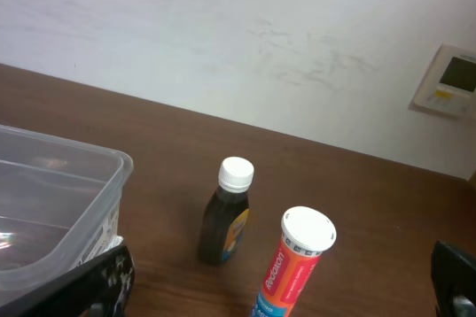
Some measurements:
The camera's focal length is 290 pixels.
Query: If I pad the canvas so the container at (58, 176) ends up centred, which side needs no padding, right or left?
Result: Right.
Query: For the shortest reach from an image edge to the container at (58, 176), should the arm enter from the left or right edge?
Result: Left.
